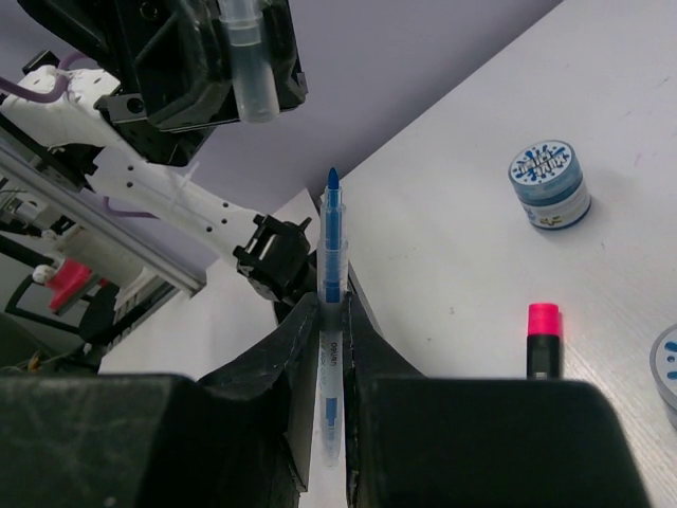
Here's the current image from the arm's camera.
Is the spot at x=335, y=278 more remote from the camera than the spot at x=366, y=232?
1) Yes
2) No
2
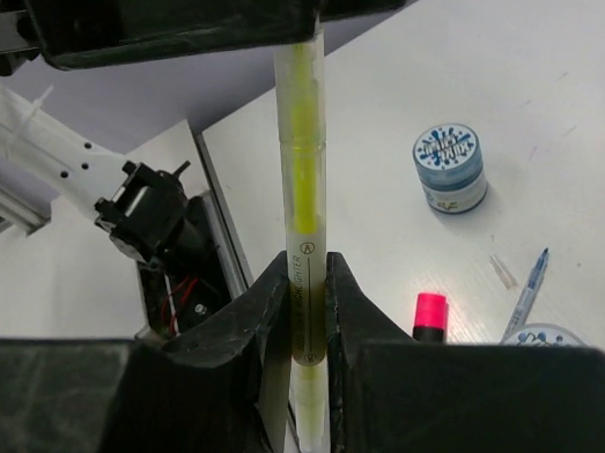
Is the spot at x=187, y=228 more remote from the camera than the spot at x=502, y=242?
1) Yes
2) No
1
